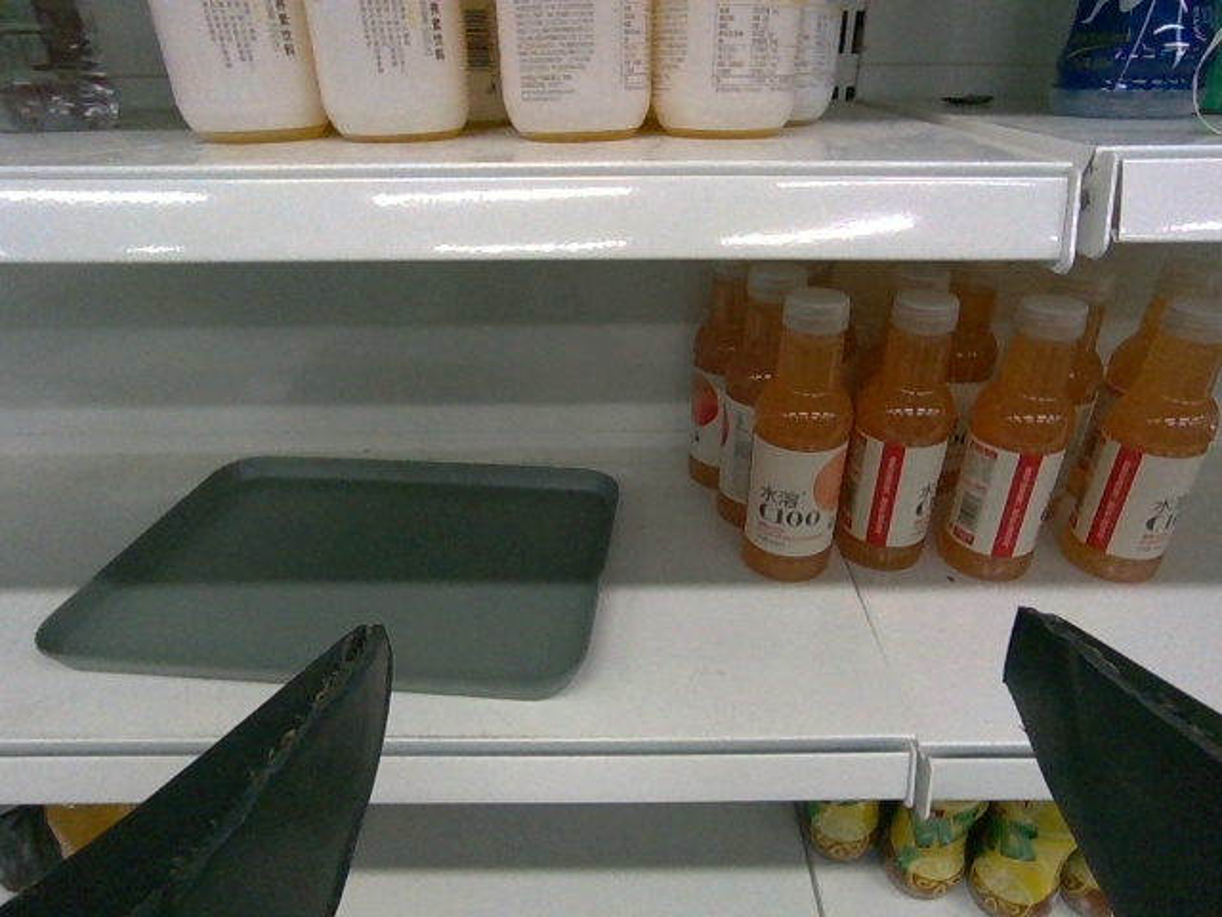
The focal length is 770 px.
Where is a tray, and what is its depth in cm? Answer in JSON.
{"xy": [159, 616], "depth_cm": 49.9}
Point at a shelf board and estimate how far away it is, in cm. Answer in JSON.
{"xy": [867, 182], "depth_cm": 27.8}
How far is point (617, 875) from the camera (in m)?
0.641
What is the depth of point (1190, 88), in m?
0.390
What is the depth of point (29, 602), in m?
0.512
